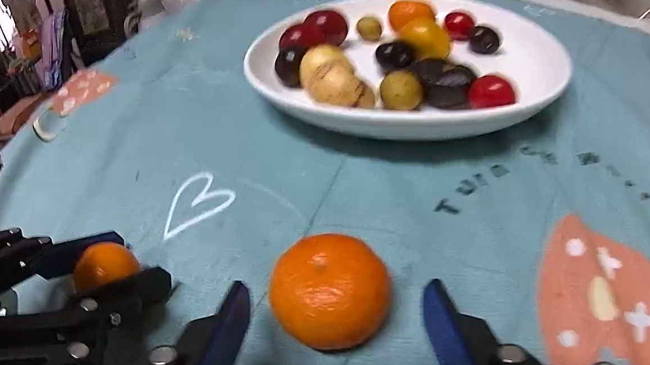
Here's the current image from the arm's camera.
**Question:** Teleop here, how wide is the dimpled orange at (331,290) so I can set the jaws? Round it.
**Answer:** 4 centimetres

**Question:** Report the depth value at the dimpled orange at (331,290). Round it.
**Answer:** 11 centimetres

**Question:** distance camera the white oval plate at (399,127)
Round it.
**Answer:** 17 centimetres

